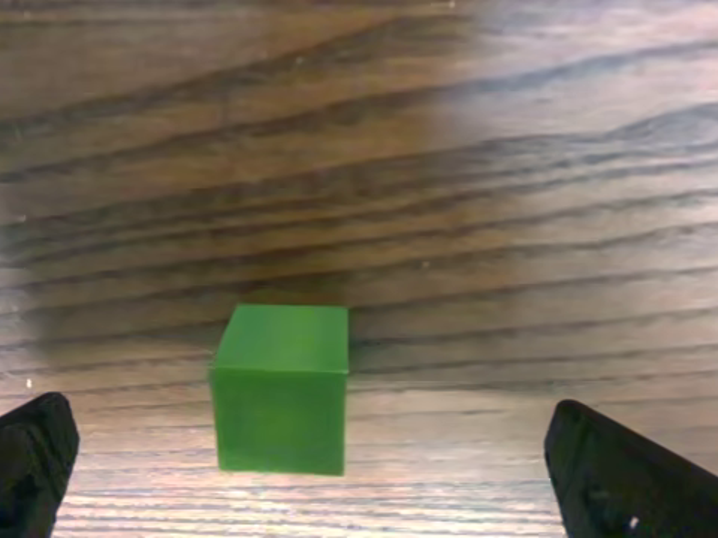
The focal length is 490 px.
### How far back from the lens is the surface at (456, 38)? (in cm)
The distance from the camera to the surface at (456, 38) is 9.4 cm.

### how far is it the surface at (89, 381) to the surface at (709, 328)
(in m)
Taking depth into account, the surface at (89, 381) and the surface at (709, 328) are 0.150 m apart.

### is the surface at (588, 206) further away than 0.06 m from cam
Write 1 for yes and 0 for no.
1

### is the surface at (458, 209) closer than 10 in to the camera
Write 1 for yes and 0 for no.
1

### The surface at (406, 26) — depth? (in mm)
The camera is separated from the surface at (406, 26) by 92 mm.

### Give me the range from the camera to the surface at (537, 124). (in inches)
Looking through the camera, the surface at (537, 124) is about 4.0 in away.

